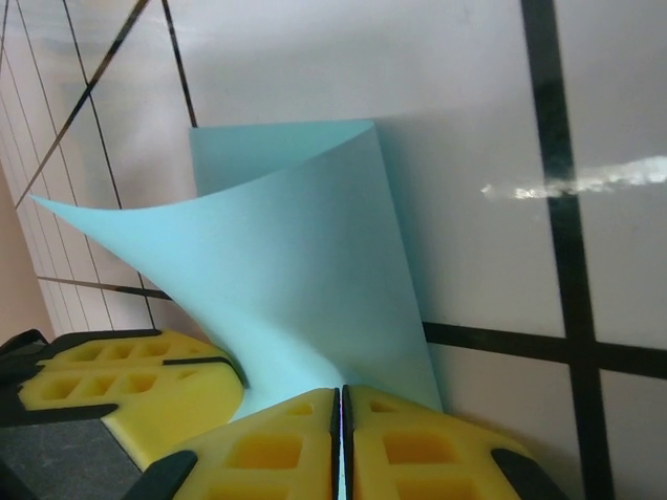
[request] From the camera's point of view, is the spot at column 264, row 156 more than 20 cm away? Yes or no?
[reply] no
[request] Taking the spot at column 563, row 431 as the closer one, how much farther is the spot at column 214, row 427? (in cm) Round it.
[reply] 7
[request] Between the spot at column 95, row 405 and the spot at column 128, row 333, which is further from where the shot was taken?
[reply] spot at column 128, row 333
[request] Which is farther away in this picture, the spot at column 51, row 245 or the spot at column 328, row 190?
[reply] spot at column 51, row 245
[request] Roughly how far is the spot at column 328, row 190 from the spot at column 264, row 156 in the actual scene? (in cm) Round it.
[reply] 4
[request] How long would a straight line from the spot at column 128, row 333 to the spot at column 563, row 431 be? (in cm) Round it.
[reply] 15
